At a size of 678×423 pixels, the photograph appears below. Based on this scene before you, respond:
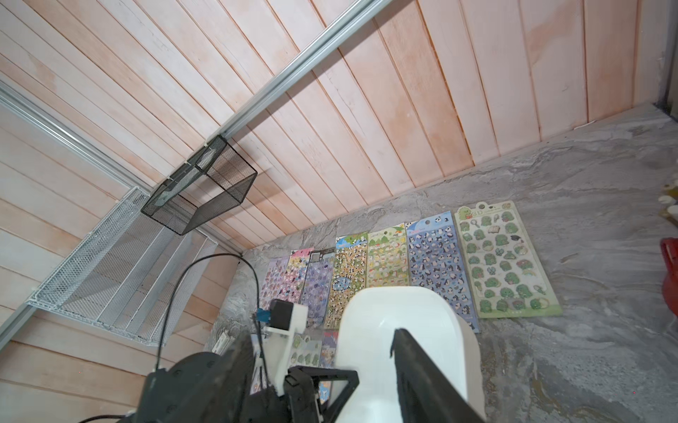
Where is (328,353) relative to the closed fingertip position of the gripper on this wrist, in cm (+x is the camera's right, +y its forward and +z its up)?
(0.6, 39.6, -23.0)

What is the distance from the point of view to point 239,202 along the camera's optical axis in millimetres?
575

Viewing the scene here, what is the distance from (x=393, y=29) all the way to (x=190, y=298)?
0.943m

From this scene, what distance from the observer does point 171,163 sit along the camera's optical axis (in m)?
0.710

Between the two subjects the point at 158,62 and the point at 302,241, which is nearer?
the point at 158,62

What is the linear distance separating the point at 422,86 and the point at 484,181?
223mm

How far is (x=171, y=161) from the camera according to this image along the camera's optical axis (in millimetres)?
707

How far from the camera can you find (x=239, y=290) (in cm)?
86.7

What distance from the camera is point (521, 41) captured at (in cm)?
38.2

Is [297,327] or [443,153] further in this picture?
[443,153]

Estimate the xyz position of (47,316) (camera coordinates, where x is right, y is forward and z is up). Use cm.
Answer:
(-69.4, 59.1, -25.3)

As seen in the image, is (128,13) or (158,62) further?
(158,62)

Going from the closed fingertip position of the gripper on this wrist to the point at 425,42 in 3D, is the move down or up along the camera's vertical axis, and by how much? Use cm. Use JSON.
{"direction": "up", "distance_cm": 31.6}

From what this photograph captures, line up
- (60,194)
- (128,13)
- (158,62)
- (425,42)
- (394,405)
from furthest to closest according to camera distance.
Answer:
1. (60,194)
2. (158,62)
3. (128,13)
4. (425,42)
5. (394,405)

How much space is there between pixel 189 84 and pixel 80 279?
54.8cm

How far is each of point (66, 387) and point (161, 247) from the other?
1.192 ft

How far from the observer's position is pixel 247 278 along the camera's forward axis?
0.883m

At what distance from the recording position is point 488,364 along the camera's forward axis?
0.327 metres

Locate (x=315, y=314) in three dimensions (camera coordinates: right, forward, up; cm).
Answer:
(-2.4, 57.1, -23.8)

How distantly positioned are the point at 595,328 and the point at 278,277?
677 millimetres

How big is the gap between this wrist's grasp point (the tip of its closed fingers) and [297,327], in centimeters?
21.8

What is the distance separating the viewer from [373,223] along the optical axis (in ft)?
2.061

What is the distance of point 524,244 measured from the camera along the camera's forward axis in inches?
14.98

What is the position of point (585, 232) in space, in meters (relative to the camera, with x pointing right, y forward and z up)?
(0.378, 0.343, -0.032)

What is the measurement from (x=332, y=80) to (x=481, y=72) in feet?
0.885

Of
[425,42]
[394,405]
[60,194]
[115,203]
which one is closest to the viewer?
[394,405]

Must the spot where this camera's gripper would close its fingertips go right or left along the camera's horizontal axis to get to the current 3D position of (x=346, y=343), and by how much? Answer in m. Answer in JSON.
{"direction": "right", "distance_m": 0.028}
